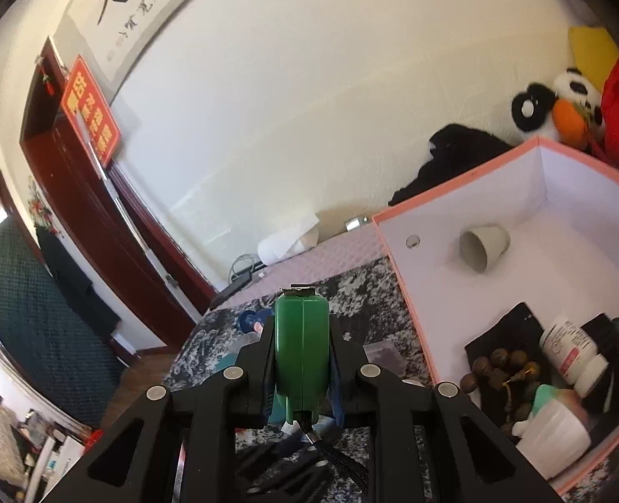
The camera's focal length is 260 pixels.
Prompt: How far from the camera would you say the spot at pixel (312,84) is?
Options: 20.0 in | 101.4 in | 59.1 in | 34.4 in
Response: 20.0 in

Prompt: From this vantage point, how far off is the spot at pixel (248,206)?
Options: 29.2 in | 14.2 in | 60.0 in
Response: 29.2 in

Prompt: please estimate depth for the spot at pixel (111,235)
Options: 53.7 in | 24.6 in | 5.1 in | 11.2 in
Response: 53.7 in

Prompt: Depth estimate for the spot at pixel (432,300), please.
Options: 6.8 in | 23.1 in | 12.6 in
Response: 12.6 in

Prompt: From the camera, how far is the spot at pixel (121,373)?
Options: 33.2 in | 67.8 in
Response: 67.8 in

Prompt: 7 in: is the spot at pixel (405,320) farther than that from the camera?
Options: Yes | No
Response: Yes

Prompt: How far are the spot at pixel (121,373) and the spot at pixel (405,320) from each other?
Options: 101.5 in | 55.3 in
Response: 101.5 in

